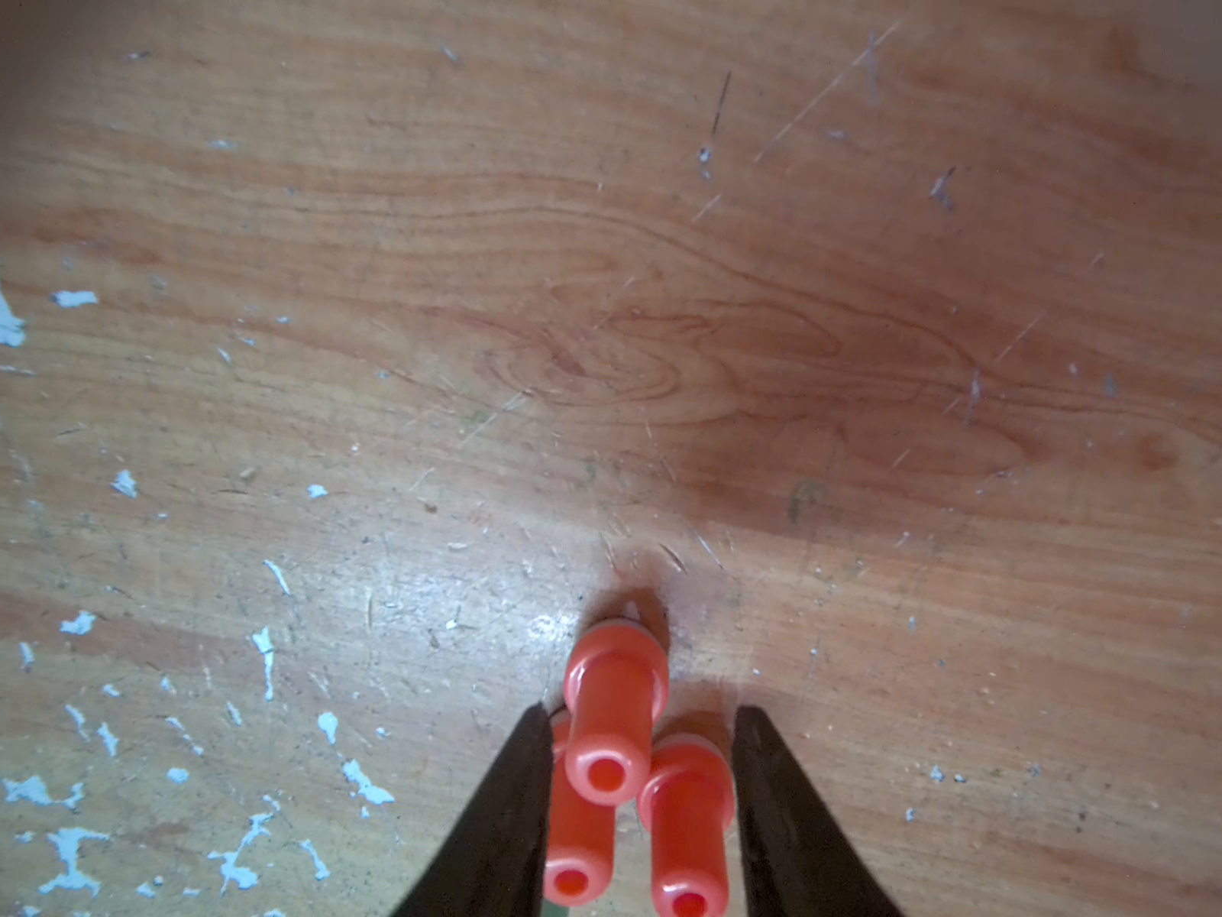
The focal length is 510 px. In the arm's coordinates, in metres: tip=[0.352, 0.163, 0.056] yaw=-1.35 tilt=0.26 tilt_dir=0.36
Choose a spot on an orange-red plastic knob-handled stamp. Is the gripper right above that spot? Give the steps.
Orange-red plastic knob-handled stamp: pixel (616, 685)
Going straight down, the gripper lands at: (653, 633)
Error right in the image: about -0.007 m
Error up in the image: about -0.005 m
Image right, in the arm's axes = (cos(yaw), sin(yaw)) = (cos(-1.35), sin(-1.35)) = (0.219, -0.976)
Image up, in the arm's axes = (-sin(yaw), cos(yaw)) = (0.976, 0.219)
Move = error right * image right + error up * image up = -0.007 * (0.219, -0.976) + (-0.005) * (0.976, 0.219) = (-0.006, 0.006) m
Goal = tip + move = (0.352, 0.163) + (-0.006, 0.006) = (0.346, 0.169) m
Length of the move = sqrt((-0.006)^2 + 0.006^2) = 0.008 m
Lined up (within 0.02 m)? 0.008 < 0.02, so yes
